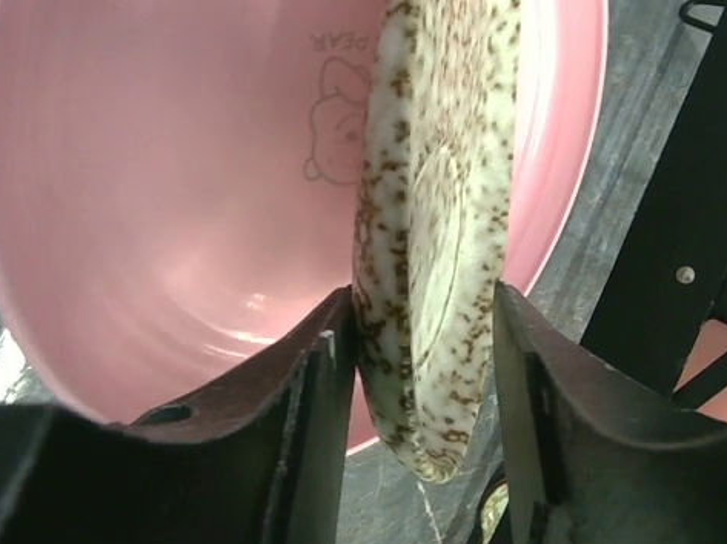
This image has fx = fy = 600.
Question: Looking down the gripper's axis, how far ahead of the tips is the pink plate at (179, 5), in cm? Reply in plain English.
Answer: Approximately 4.0 centimetres.

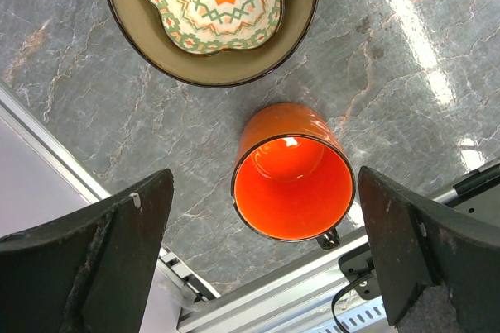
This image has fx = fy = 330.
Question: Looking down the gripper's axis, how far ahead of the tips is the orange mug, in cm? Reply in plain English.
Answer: Approximately 8.2 centimetres.

